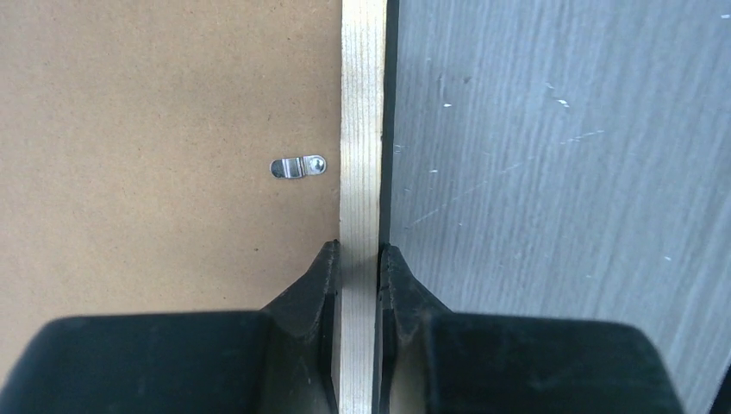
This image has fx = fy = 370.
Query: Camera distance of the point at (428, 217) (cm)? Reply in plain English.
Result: I'd estimate 21 cm.
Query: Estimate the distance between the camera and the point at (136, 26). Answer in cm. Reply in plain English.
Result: Estimated at 20 cm.
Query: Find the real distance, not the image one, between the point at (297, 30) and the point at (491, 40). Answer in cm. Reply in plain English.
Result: The distance is about 10 cm.
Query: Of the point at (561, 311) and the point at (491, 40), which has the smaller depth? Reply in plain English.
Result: Looks like the point at (491, 40).
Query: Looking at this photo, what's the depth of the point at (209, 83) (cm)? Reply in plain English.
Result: The camera is 20 cm from the point at (209, 83).
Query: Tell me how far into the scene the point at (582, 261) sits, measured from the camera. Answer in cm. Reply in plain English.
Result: Its depth is about 20 cm.
